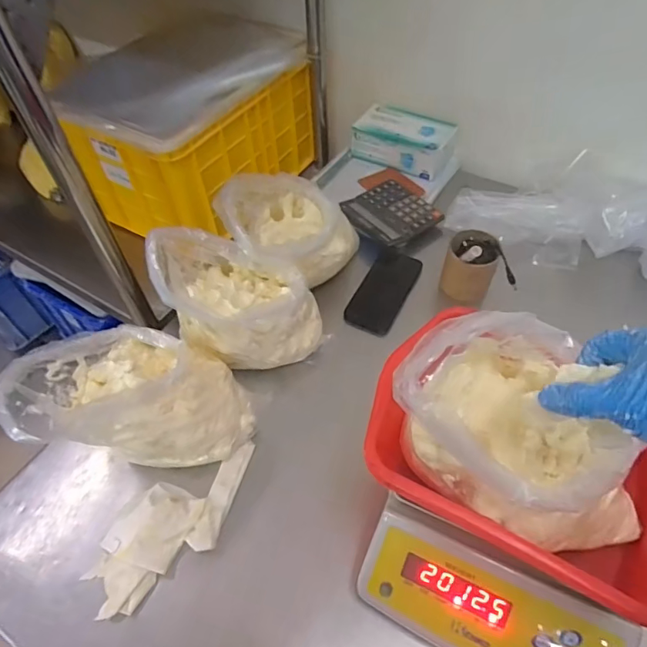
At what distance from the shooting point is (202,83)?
1.05 metres

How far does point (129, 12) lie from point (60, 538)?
0.99 m

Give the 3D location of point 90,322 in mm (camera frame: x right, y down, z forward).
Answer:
(-646, -3, 1295)

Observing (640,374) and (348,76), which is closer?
(640,374)

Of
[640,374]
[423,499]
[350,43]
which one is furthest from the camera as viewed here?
[350,43]

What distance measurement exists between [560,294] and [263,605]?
650mm

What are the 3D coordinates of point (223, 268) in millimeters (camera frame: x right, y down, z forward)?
(-146, -81, 684)

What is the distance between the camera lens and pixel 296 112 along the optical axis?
1058 mm

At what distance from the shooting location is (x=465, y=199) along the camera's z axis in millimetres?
847

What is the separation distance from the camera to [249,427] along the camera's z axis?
0.62m

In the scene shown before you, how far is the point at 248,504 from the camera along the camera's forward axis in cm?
59.4

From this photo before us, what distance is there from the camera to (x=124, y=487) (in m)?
0.62

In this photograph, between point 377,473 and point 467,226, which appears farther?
point 467,226

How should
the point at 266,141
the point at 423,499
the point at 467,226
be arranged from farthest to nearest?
the point at 266,141
the point at 467,226
the point at 423,499

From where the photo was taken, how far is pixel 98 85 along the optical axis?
0.89m

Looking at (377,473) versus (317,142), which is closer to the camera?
(377,473)

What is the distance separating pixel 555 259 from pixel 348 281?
372 mm

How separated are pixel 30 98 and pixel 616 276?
0.88 metres

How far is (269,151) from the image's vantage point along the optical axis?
1026mm

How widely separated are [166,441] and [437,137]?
2.554ft

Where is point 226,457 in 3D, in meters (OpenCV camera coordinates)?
(-0.127, 0.177, 0.615)

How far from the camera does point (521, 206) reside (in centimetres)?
83.7

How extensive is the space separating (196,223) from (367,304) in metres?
0.39
